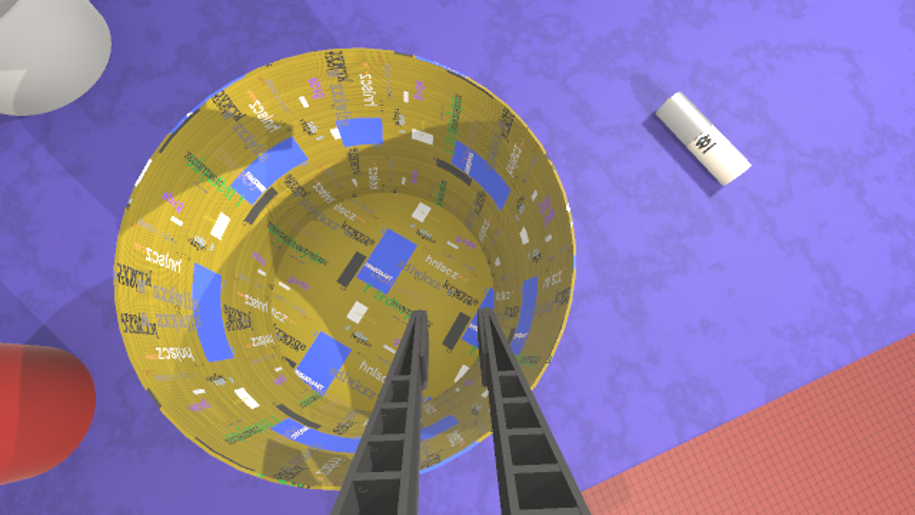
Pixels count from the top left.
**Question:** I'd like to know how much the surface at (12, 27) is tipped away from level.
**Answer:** 89°

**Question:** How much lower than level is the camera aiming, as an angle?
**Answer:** 75°

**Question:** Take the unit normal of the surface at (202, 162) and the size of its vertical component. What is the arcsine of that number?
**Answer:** 4°

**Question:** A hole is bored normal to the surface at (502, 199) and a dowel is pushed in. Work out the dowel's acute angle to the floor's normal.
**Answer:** 82°

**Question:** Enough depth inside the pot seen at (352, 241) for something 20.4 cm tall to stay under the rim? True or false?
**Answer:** false

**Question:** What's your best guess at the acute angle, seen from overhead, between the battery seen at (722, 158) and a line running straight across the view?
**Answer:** 53°

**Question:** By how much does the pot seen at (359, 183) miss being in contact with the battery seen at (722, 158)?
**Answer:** 15.6 cm

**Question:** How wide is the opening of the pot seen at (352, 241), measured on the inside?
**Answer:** 16.8 cm

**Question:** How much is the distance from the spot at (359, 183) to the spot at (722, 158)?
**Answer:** 24.2 cm

